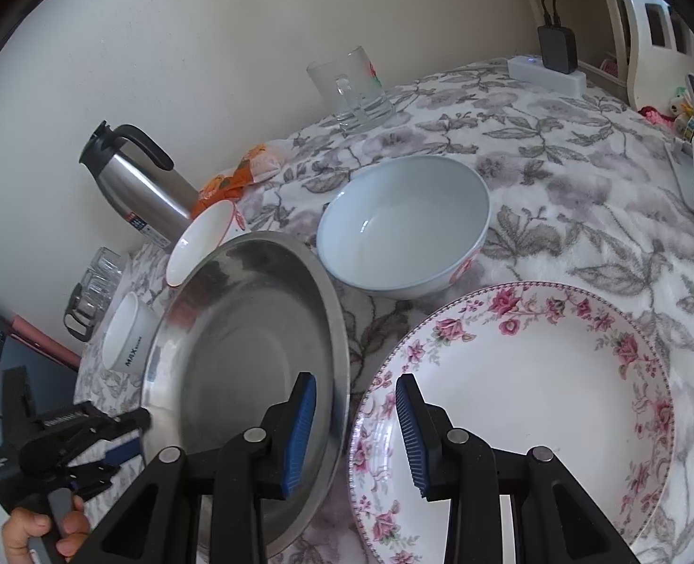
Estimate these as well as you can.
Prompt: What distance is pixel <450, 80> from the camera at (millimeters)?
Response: 354 mm

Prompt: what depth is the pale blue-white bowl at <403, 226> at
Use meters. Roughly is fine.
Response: 0.20 m

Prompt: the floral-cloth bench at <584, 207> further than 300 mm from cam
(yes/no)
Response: no

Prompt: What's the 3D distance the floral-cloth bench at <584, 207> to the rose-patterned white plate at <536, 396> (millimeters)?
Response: 150 mm

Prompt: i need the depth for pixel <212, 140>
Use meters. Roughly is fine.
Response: 0.49 m

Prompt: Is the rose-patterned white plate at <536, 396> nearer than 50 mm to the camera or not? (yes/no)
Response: no

